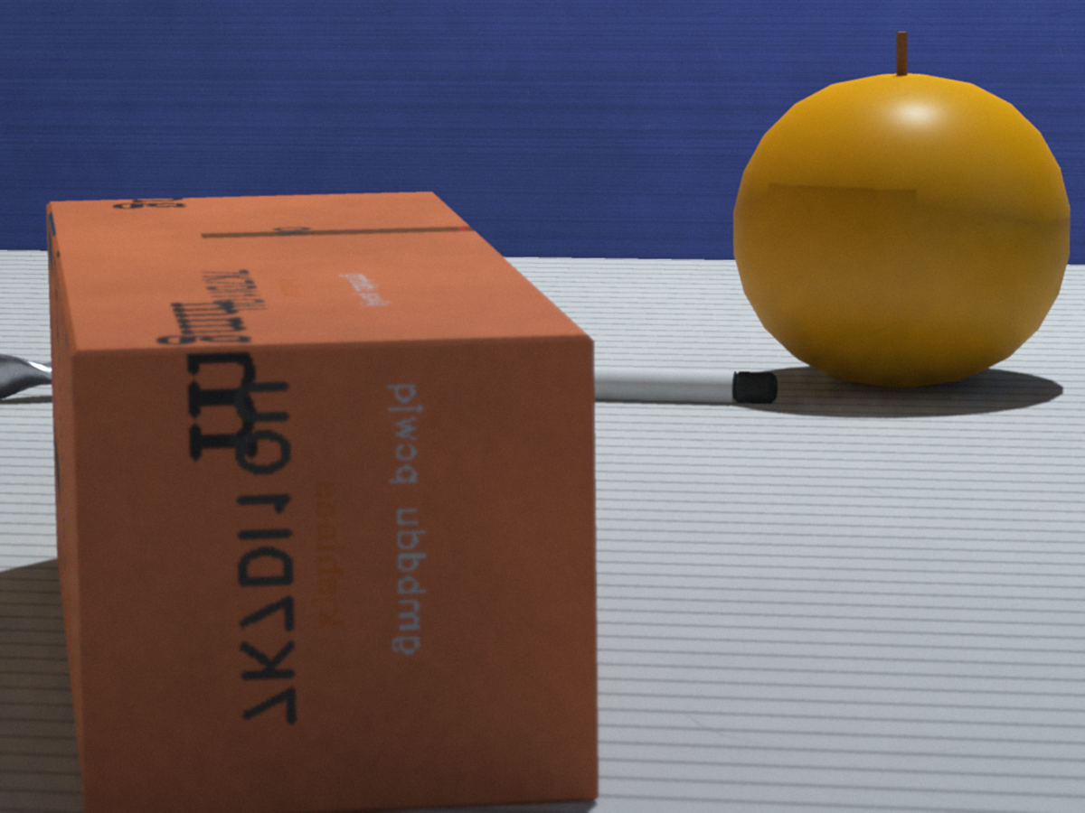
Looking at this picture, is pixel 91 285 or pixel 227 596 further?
pixel 91 285

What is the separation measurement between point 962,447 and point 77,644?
329mm

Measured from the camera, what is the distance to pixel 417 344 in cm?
56.9

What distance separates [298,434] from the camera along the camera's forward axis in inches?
22.37

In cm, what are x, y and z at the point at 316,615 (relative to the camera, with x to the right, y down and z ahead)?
(-3.2, 2.9, 57.2)

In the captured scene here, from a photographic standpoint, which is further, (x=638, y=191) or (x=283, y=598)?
(x=638, y=191)

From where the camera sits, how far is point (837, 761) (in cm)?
60.5

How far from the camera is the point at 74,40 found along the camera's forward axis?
1605mm

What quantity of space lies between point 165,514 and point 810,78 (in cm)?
100.2

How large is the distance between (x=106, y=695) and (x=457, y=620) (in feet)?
0.165

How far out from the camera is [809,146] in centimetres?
93.7

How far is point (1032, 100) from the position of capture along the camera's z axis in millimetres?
1532

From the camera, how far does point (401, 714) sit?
576mm

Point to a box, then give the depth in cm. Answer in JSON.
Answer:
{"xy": [319, 509], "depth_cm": 57.0}

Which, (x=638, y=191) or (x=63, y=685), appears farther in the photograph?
(x=638, y=191)

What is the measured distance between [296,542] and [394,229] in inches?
5.62

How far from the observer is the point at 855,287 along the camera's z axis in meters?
0.930

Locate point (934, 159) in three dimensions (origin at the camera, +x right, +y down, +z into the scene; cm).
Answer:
(8.9, -5.6, 92.8)
